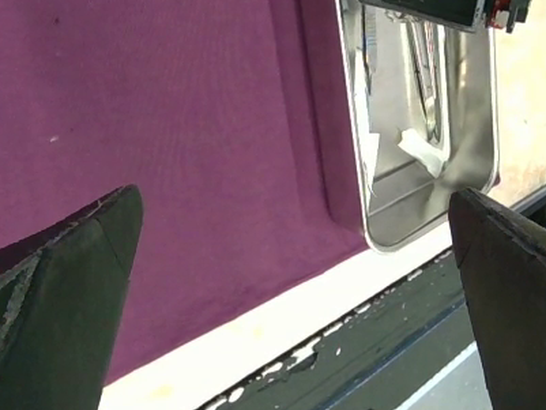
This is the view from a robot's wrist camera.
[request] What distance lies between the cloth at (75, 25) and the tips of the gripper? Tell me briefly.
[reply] It measures 17.6 centimeters.
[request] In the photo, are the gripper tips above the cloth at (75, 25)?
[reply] No.
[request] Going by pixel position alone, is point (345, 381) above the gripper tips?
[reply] No.
